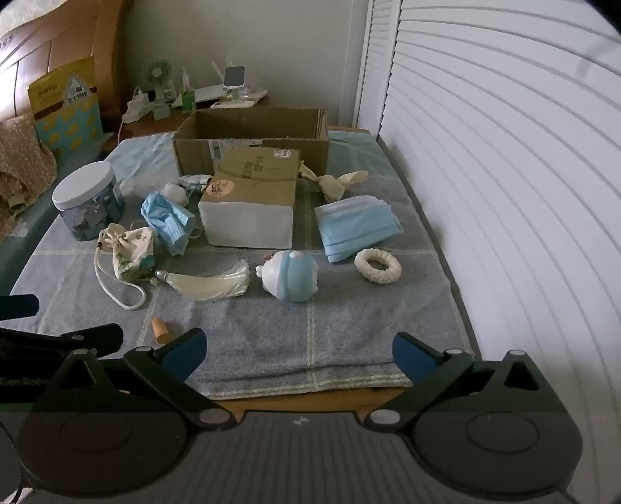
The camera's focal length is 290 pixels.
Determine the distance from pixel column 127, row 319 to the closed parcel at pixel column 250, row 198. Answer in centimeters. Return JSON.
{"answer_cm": 16.9}

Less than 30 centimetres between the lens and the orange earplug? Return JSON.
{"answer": true}

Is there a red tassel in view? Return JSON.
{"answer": false}

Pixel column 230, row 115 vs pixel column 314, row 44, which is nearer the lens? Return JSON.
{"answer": "pixel column 230, row 115"}

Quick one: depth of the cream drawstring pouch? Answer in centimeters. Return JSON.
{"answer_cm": 26.6}

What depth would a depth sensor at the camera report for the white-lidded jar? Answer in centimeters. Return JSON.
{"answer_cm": 27.8}

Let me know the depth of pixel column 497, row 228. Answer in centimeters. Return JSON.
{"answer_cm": 22.8}

